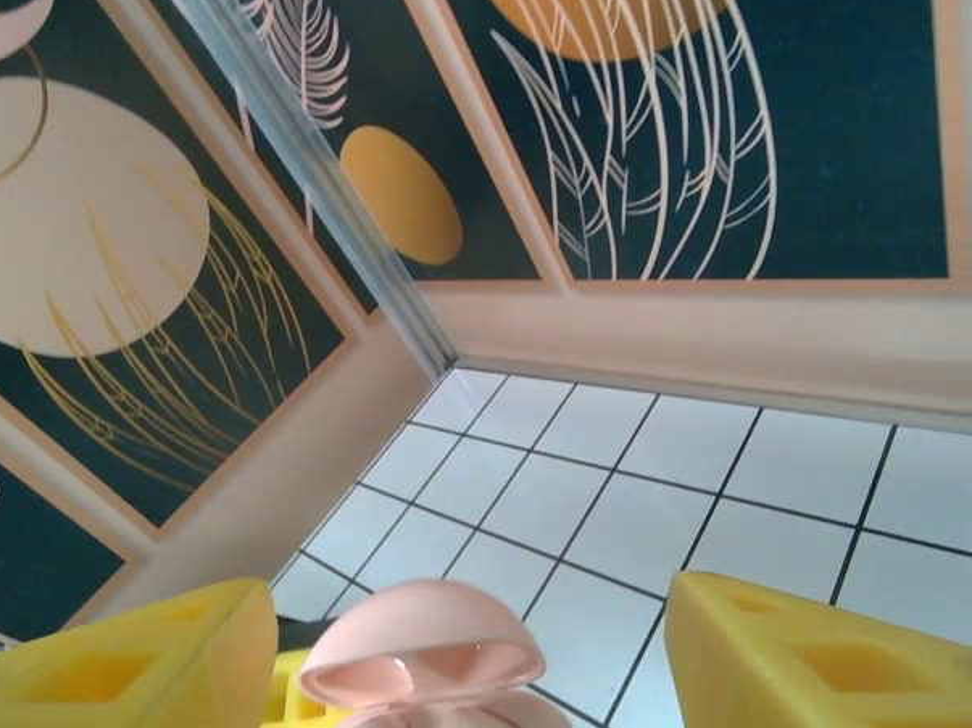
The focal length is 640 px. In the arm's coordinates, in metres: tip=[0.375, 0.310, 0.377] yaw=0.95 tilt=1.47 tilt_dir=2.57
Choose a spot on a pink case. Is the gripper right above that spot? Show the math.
Pink case: at (432, 657)
Going straight down, the gripper lands at: (555, 716)
Error right in the picture ~ -0.018 m
Error up in the picture ~ 0.009 m
Picture right, in the arm's axes = (cos(yaw), sin(yaw)) = (cos(0.95), sin(0.95)) = (0.582, 0.813)
Picture up, in the arm's axes = (-sin(yaw), cos(yaw)) = (-0.813, 0.582)
Move = error right * picture right + error up * picture up = -0.018 * (0.582, 0.813) + 0.009 * (-0.813, 0.582) = (-0.018, -0.009) m
Target = tip + move = (0.375, 0.310) + (-0.018, -0.009) = (0.357, 0.301) m
Length of the move = sqrt((-0.018)**2 + (-0.009)**2) = 0.02012 m
Lined up (within 0.02 m)? 0.02012 >= 0.02, so no
